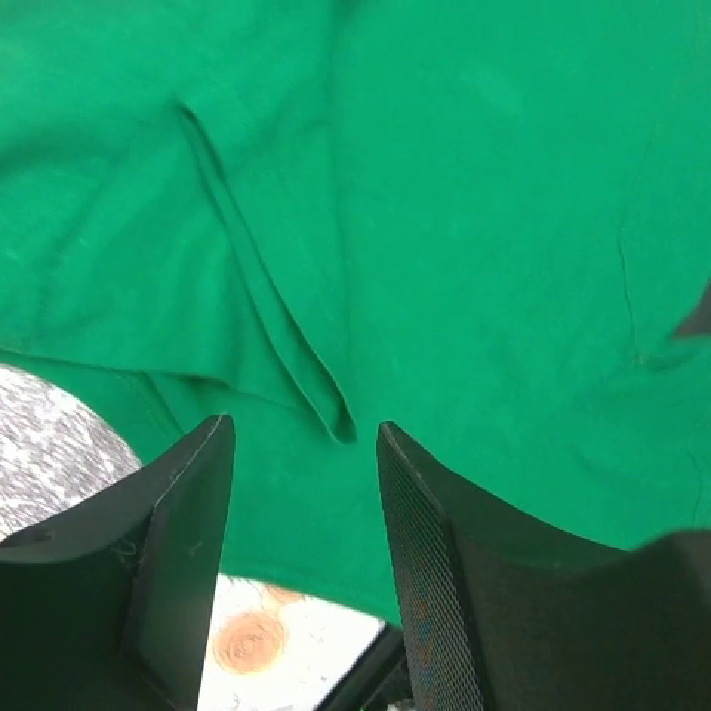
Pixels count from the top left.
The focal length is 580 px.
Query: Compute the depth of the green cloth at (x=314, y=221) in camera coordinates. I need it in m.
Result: 0.263 m
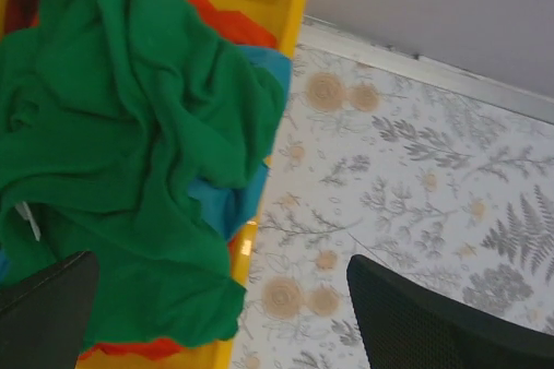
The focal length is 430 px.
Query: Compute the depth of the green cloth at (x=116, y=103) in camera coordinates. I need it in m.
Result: 0.270 m
